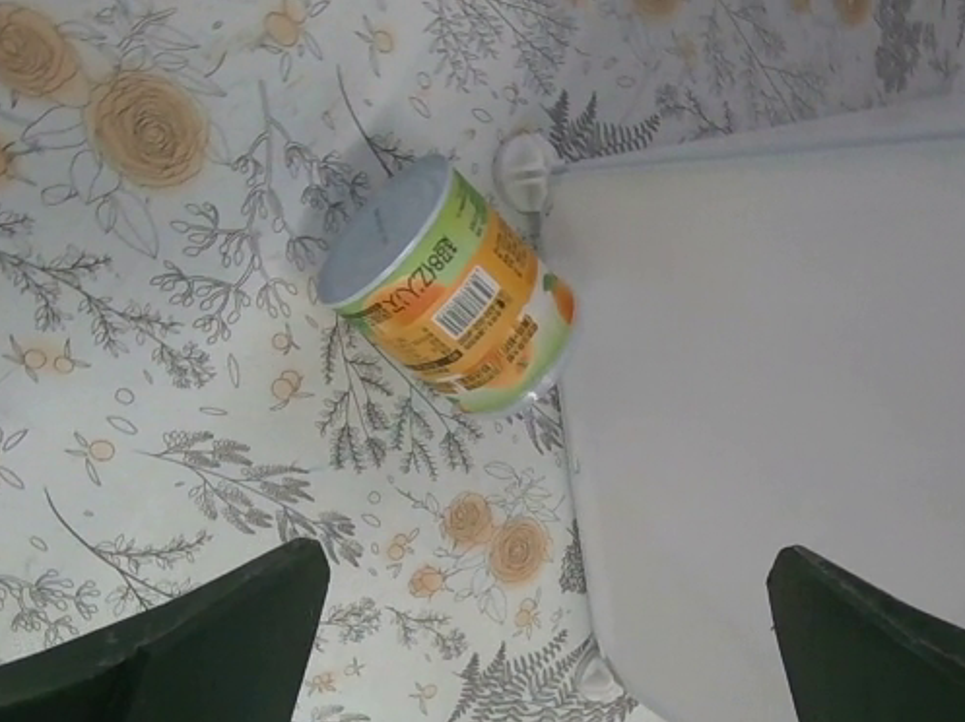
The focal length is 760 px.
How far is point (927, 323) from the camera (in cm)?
22.8
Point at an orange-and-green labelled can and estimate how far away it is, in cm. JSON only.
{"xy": [430, 272], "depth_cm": 27.4}
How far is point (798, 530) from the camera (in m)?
0.30
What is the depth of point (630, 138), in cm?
40.2
